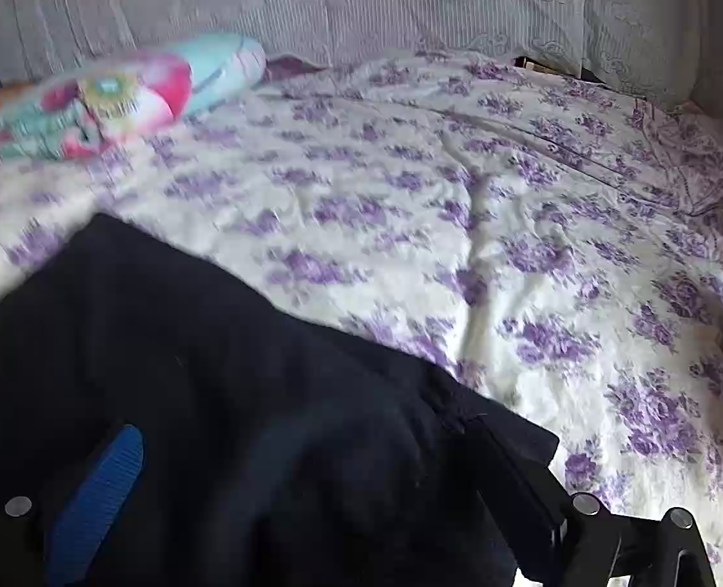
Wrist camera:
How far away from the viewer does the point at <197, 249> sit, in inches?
It's about 10.4 in away.

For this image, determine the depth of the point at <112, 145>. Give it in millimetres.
Around 397 mm.

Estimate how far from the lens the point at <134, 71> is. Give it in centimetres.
Looks like 41.3 cm.

